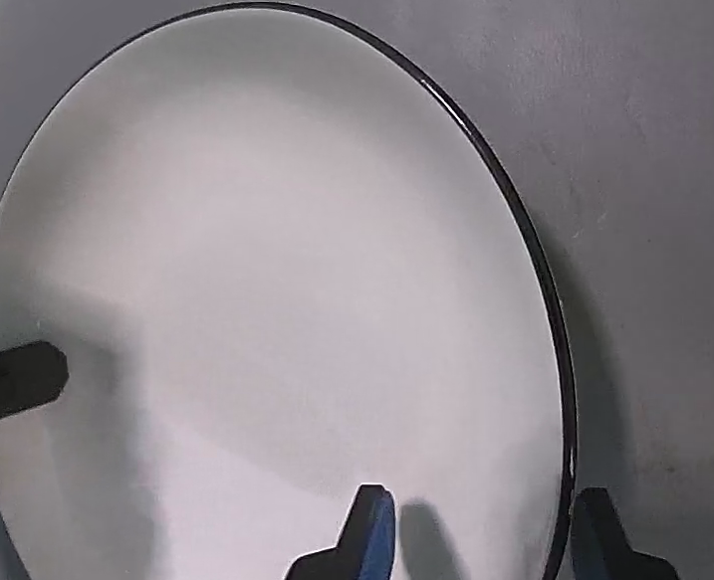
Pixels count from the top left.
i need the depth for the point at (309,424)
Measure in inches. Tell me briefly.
5.6 in.
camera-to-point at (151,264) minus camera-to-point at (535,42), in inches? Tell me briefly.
Around 1.4 in deeper.
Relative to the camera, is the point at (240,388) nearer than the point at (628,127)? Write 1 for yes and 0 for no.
0
